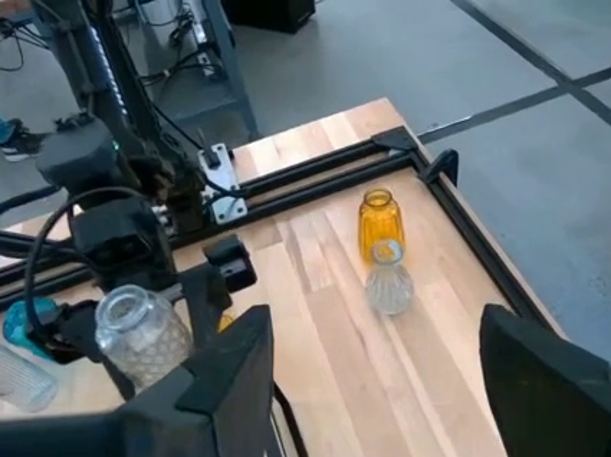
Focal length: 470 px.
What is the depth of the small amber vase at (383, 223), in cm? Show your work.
Real span ≈ 5.6 cm
Edge pixels: (360, 227), (401, 221)
Span in the image = √((401 - 360)² + (227 - 221)²) = 41 px
Depth = focal length · real span / span in the image = 470 · 5.6 / 41 = 64.2 cm
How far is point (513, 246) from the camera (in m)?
1.628
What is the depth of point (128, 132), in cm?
47.0
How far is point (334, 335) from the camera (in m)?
0.612
